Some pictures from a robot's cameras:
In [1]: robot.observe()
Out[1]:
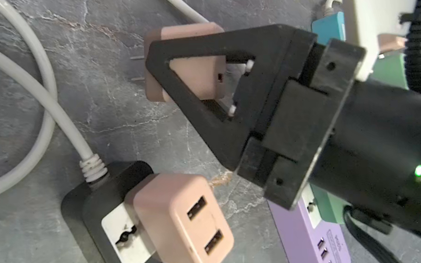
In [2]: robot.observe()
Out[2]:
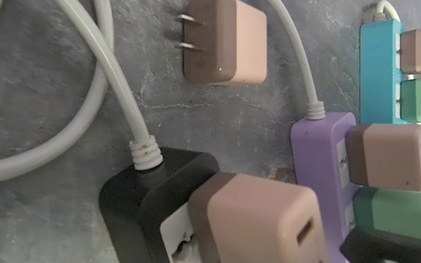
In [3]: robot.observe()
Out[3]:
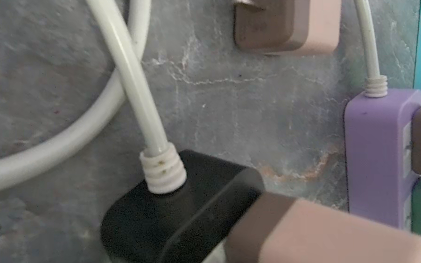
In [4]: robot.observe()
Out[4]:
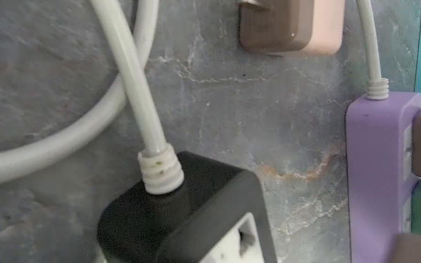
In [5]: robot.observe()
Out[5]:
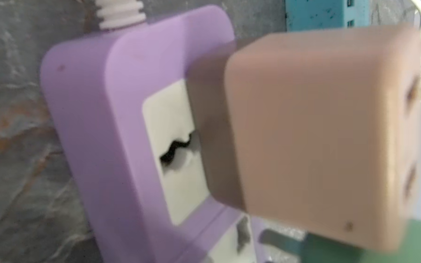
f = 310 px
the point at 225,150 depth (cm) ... 8.0
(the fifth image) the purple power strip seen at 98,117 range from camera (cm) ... 6.8
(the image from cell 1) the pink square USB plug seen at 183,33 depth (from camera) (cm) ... 17.8
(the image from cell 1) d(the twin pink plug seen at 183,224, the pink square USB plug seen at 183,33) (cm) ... 9.8
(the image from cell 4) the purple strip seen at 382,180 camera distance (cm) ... 22.6
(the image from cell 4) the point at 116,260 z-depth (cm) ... 9.3
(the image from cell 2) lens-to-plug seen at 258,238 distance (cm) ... 11.3
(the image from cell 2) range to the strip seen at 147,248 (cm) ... 12.1
